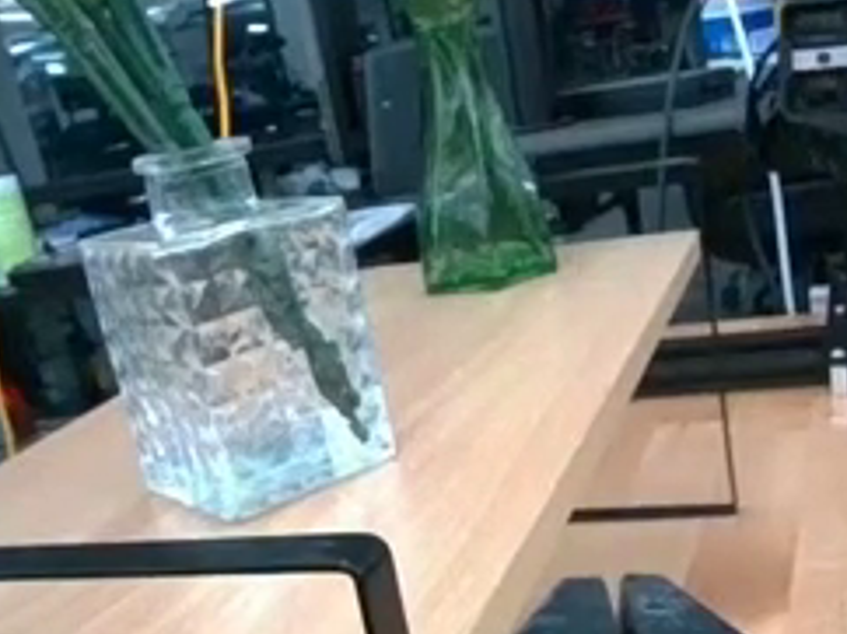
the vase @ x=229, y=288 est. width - 6 cm
